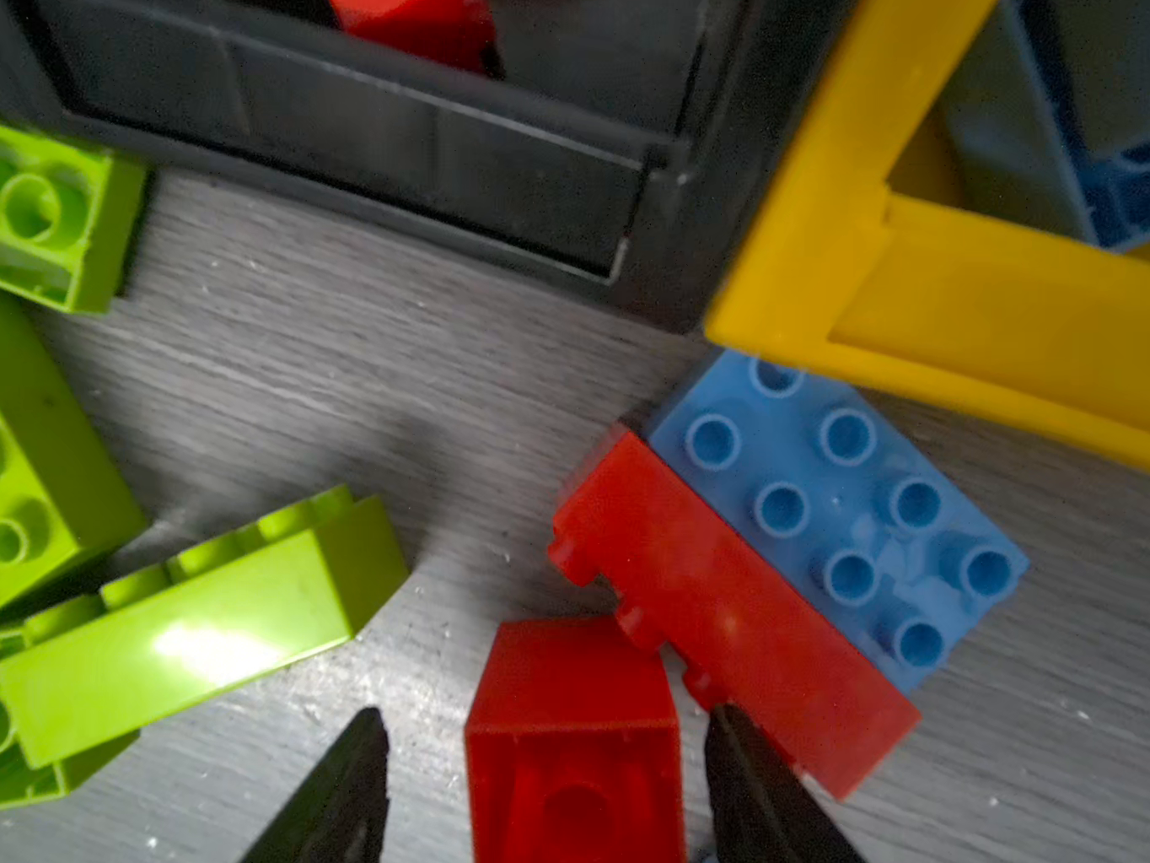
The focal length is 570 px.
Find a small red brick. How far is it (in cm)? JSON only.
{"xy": [575, 767], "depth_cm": 8.5}
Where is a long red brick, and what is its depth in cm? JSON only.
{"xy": [733, 609], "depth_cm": 9.1}
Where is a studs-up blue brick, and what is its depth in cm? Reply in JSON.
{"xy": [838, 504], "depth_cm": 10.1}
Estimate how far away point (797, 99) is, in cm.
6.3
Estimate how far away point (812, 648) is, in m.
0.09
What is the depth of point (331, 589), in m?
0.10
